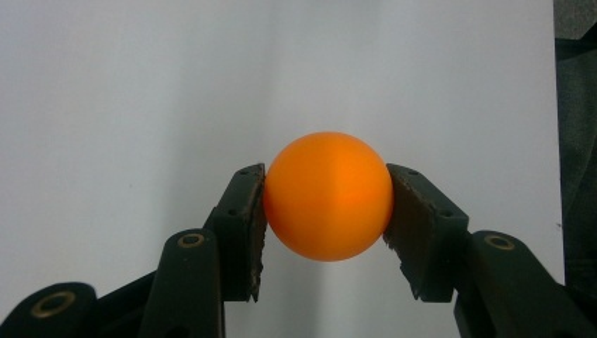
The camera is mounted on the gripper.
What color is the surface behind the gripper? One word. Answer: White
Tell me the distance from the viewpoint to the orange ball at (328, 195). (Unit: inches) Digits only. Answer: 2.9
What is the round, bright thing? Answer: It is an orange ball, like a ping-pong ball.
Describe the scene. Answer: A black two-fingered gripper holds an orange ball between its fingertips. Behind it is a plain, pale surface, with something dark along the right edge.
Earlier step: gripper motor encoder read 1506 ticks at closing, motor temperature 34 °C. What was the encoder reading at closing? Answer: 1506 ticks
